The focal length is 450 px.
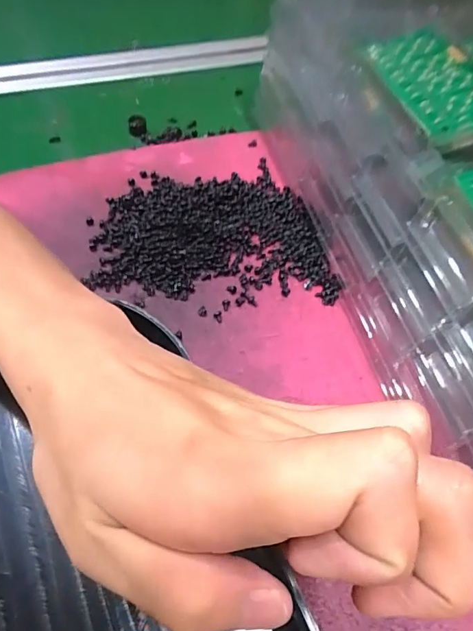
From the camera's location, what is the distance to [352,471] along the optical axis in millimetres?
86

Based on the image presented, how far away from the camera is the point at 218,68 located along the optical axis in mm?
459

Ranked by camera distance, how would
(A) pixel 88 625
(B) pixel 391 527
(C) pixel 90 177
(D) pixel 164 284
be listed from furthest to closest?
(C) pixel 90 177 > (D) pixel 164 284 > (A) pixel 88 625 > (B) pixel 391 527

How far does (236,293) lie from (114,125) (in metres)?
0.196

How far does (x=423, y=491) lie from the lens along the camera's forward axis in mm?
98

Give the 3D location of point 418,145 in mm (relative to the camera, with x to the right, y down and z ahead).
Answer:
(90, -81, 259)

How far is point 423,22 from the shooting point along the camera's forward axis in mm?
325

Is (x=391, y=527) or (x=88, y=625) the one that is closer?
(x=391, y=527)

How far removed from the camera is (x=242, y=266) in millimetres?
310

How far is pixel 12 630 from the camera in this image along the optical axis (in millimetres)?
169

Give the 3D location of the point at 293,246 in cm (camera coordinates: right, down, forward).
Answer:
(3.6, -4.1, 32.1)

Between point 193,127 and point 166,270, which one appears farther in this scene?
point 193,127

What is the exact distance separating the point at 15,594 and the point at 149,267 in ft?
0.655

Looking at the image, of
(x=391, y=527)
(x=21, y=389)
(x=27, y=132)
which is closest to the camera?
(x=391, y=527)

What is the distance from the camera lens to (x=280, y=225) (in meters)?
0.331

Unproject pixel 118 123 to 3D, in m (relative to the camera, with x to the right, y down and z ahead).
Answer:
(-0.100, -0.149, 0.392)

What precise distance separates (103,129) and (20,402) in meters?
0.306

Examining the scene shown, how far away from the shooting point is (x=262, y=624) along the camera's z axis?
0.339 ft

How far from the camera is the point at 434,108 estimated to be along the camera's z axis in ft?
0.919

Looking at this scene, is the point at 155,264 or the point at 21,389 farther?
the point at 155,264

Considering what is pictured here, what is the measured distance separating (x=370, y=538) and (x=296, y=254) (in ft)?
0.809

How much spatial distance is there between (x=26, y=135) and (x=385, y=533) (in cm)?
41.6
